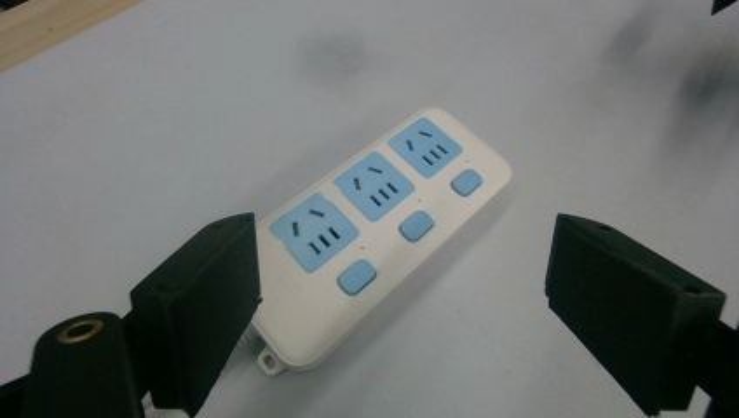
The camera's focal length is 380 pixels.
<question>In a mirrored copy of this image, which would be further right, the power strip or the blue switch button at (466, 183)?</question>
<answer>The power strip.</answer>
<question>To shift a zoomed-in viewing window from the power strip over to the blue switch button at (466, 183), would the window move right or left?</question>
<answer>Right.</answer>
